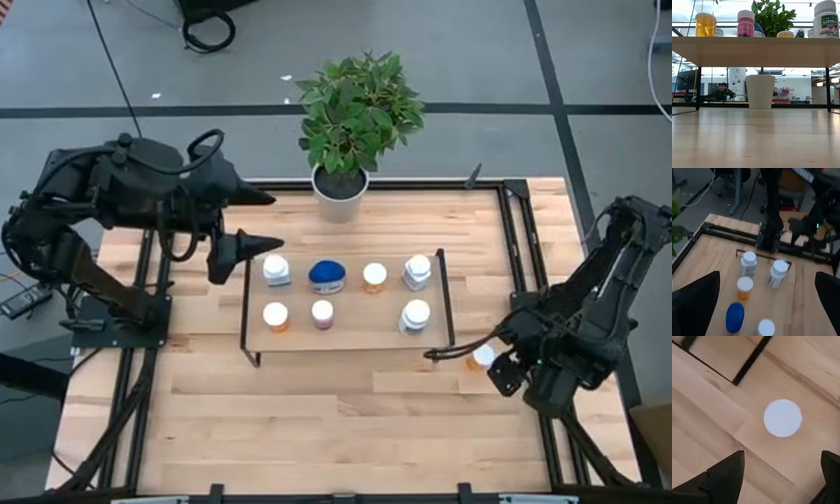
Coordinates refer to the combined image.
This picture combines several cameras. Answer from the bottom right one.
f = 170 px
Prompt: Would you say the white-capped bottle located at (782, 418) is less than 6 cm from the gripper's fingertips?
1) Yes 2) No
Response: 2) No

